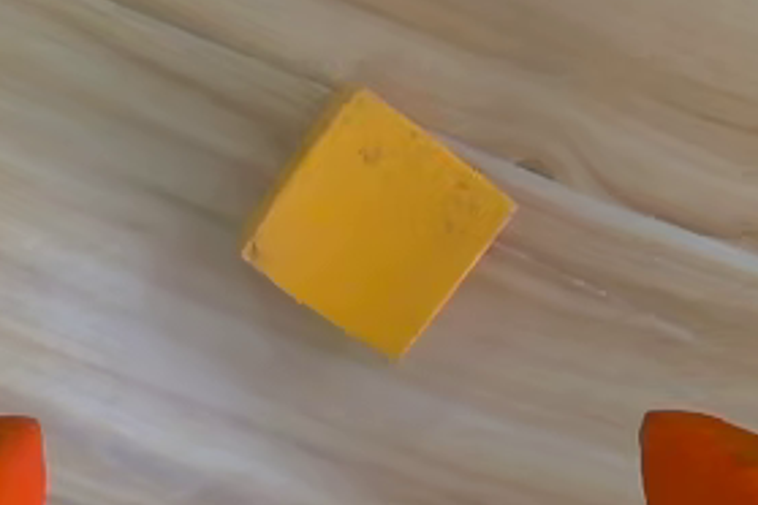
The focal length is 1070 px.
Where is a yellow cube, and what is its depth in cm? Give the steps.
Location: (379, 221)
Endpoints: (317, 311), (436, 136)
Size in pixels = √((436 - 317)² + (311 - 136)²) = 212 px
Real size ≈ 4.0 cm
Depth = focal length · real size / size in pixels = 1070 · 4.0 / 212 = 20.2 cm
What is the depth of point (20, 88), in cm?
23.4
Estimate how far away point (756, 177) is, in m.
0.241
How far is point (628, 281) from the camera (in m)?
0.247
